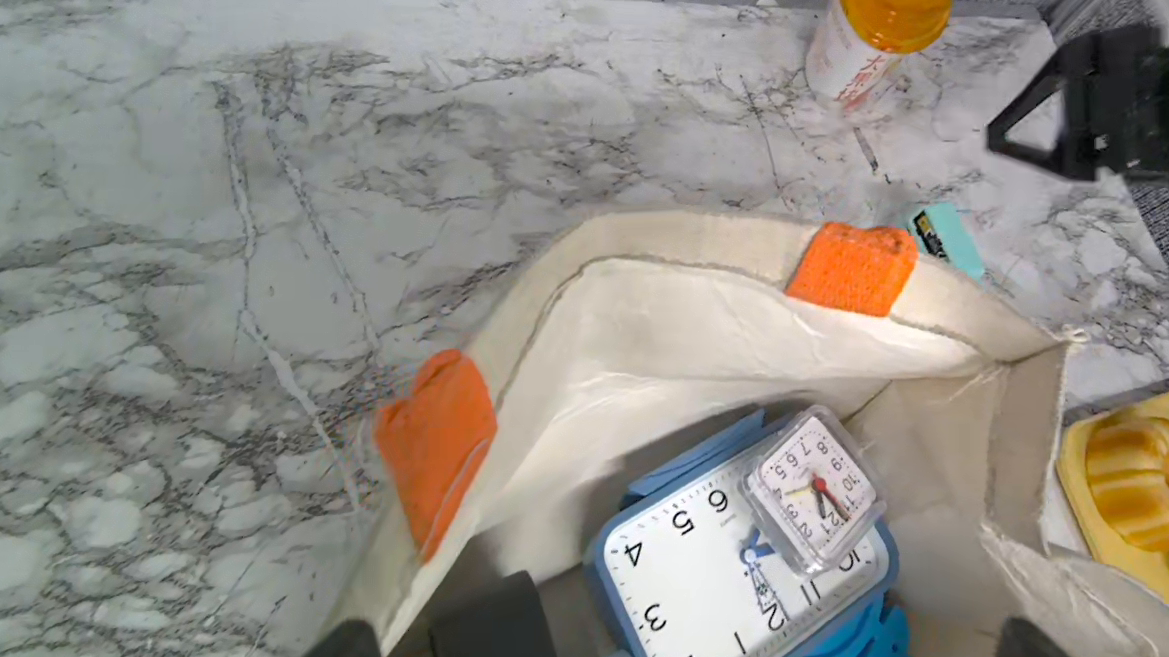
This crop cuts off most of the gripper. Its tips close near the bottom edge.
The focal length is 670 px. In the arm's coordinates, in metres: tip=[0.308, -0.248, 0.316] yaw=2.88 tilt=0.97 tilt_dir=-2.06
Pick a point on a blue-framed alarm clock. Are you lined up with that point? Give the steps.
Blue-framed alarm clock: at (728, 599)
Where the gripper would land if lowered vertically: (520, 642)
Offset right in the image ~ 0.103 m
Offset up in the image ~ 0.016 m
Image right, in the arm's axes = (cos(yaw), sin(yaw)) = (cos(2.88), sin(2.88)) = (-0.966, 0.259)
Image up, in the arm's axes = (-sin(yaw), cos(yaw)) = (-0.259, -0.966)
Move = offset right * image right + offset up * image up = 0.103 * (-0.966, 0.259) + 0.016 * (-0.259, -0.966) = (-0.104, 0.011) m
New position = tip + move = (0.308, -0.248) + (-0.104, 0.011) = (0.204, -0.237) m
Distance to move = sqrt((-0.104)**2 + 0.011**2) = 0.105 m
Lined up (within 0.02 m)? 0.105 >= 0.02, so no
